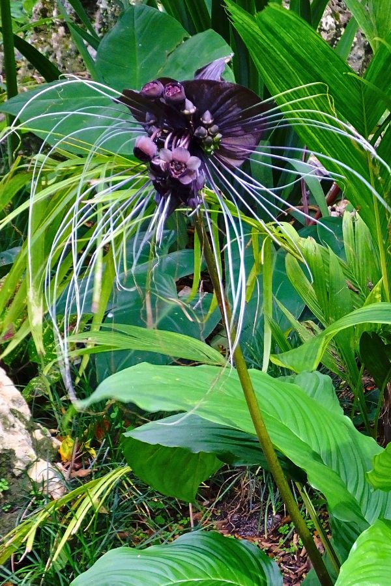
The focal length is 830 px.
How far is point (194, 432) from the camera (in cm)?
147.5
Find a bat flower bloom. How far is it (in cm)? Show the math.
Location: (192, 131)
Opposite edges: (153, 185), (231, 83)
Size in the image = √((231 − 153)² + (185 − 83)²) = 128 px
Physical size ≈ 16.8 cm
Distance = focal length × physical size ÷ size in the image = 830 × 16.8 ÷ 128 = 108.9 cm
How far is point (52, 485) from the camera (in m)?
1.989
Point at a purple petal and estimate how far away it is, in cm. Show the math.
Location: (230, 116)
Opposite edges: (204, 79), (253, 150)
Size in the image = √((253 − 204)² + (150 − 79)²) = 86 px
Physical size ≈ 11.4 cm
Distance = focal length × physical size ÷ size in the image = 830 × 11.4 ÷ 86 = 110.0 cm
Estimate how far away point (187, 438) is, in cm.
146.3
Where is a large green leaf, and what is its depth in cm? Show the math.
Location: (190, 452)
Opposite edges: (122, 450), (302, 472)
Size in the image = √((302 − 122)² + (472 − 450)²) = 181 px
Physical size ≈ 33.0 cm
Distance = focal length × physical size ÷ size in the image = 830 × 33.0 ÷ 181 = 151.3 cm
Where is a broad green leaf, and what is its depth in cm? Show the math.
Location: (315, 88)
Opposite edges: (229, 0), (373, 230)
Size in the image = √((373 − 229)² + (230 − 0)²) = 271 px
Physical size ≈ 48.4 cm
Distance = focal length × physical size ÷ size in the image = 830 × 48.4 ÷ 271 = 148.2 cm
